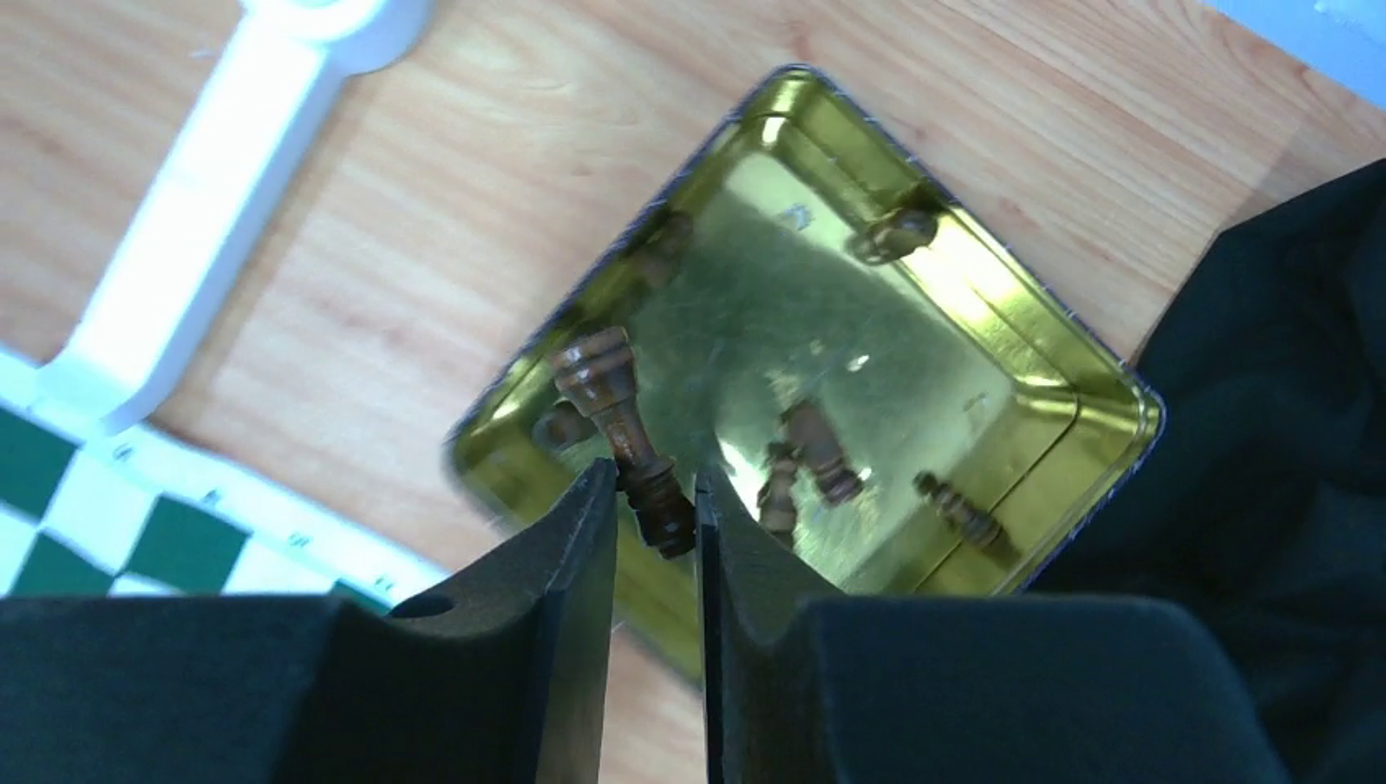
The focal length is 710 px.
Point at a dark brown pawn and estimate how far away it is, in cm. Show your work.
Pixel: (811, 433)
Endpoints: (794, 405), (846, 500)
Size in pixels = √((846 − 794)² + (500 − 405)²) = 108 px
Actual size ≈ 4.0 cm
Depth = focal length × actual size ÷ size in pixels = 710 × 4.0 ÷ 108 = 26.3 cm
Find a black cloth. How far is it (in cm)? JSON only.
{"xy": [1239, 531], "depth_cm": 23.6}
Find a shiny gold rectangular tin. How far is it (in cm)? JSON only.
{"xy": [970, 387], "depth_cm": 27.3}
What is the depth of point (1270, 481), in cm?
23.7
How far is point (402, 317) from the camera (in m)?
0.269
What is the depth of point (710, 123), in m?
0.265
